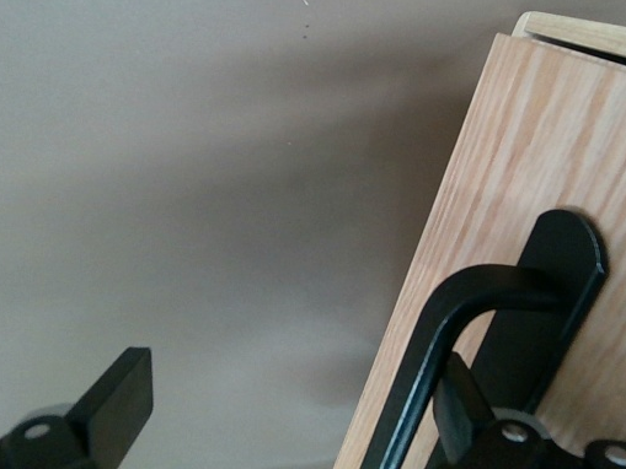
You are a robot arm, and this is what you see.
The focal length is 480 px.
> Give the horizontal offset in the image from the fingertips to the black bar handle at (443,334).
right 5 cm
